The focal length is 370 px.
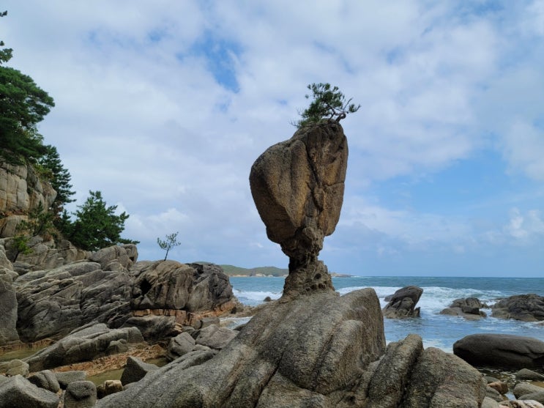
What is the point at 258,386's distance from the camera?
753 cm

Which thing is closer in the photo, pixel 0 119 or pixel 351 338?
pixel 351 338

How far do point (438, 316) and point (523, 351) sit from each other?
76.8 feet

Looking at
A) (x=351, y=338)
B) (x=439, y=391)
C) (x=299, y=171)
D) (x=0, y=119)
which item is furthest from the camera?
(x=0, y=119)

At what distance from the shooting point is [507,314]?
40656 millimetres

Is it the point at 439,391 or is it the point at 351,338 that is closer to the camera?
the point at 439,391

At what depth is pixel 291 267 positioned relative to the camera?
1310cm

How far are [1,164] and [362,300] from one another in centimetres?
4475

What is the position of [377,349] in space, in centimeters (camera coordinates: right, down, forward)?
(288, 396, 1009)

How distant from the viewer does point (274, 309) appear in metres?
10.6

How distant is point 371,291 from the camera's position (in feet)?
35.4

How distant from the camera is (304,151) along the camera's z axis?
12.7 meters

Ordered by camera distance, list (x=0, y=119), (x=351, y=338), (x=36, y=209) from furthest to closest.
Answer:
(x=36, y=209) → (x=0, y=119) → (x=351, y=338)

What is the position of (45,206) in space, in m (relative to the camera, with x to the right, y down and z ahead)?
(-29.84, 0.29, 48.53)

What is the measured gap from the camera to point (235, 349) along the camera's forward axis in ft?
29.1

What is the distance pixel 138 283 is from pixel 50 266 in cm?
1456

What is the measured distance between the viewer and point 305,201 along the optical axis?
1268 cm

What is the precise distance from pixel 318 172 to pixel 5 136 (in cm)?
3730

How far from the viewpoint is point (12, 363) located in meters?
16.7

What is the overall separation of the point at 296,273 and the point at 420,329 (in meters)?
24.3

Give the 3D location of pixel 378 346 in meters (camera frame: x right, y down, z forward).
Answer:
(3.00, 4.00, 10.34)

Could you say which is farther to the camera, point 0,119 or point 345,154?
point 0,119

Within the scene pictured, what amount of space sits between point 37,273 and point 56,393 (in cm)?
1955
